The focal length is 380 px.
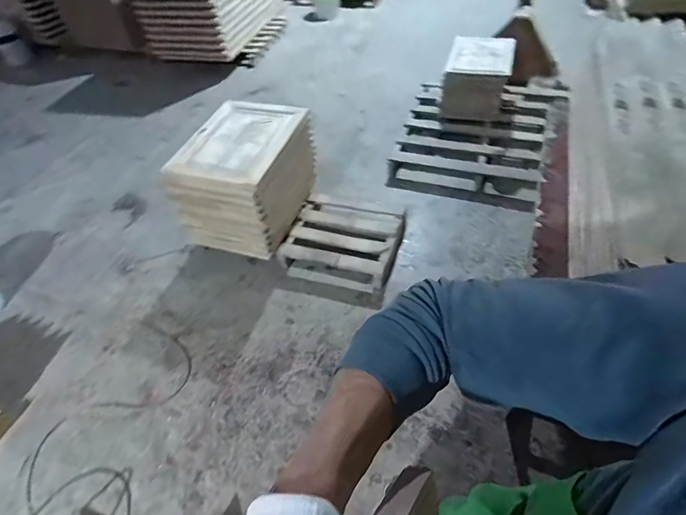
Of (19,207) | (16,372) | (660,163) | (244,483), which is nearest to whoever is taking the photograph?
(660,163)

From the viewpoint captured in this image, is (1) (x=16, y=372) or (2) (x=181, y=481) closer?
(2) (x=181, y=481)

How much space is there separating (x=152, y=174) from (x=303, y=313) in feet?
4.52

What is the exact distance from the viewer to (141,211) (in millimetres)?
2185

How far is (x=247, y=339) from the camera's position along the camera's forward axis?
1.64 metres

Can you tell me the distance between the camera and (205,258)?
1.93 meters

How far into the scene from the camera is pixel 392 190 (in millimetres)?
2183

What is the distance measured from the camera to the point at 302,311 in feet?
5.67

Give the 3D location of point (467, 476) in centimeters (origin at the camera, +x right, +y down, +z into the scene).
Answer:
(41.3, 72.7, 126.9)

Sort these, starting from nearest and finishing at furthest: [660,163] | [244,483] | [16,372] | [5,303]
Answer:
[660,163] < [244,483] < [16,372] < [5,303]

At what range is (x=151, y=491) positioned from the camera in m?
1.33

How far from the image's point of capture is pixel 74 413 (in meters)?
1.53

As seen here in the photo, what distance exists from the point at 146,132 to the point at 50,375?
1.52m

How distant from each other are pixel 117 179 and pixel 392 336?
8.414ft

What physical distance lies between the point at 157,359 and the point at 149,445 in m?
0.35

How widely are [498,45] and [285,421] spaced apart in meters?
2.35

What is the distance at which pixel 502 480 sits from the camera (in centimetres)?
124.0

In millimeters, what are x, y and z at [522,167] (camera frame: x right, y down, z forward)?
(933, -468, 1993)

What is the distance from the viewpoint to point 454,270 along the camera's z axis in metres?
1.85

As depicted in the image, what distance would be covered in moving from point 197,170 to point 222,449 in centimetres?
108.5

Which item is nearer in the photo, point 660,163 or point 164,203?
point 660,163

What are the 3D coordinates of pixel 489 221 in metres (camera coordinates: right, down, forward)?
(0.773, -0.191, 2.012)

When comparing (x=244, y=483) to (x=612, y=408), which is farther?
(x=244, y=483)
